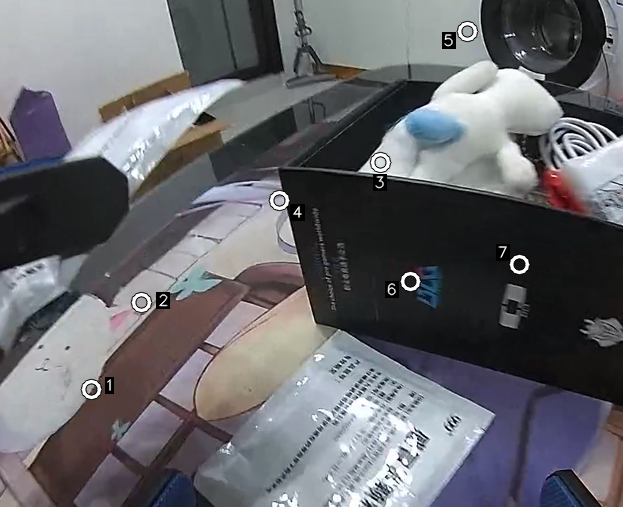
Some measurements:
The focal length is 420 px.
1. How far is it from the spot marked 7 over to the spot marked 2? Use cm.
18.9 centimetres
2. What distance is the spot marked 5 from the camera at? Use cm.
140.6 centimetres
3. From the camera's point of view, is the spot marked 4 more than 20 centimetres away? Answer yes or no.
Yes
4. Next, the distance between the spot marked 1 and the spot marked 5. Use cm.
169.4 centimetres
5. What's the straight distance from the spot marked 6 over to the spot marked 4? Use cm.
15.2 centimetres
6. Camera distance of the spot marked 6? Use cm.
13.9 centimetres
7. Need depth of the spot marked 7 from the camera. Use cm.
11.3 centimetres
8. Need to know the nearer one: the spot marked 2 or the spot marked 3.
The spot marked 3
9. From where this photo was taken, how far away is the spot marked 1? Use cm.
17.6 centimetres
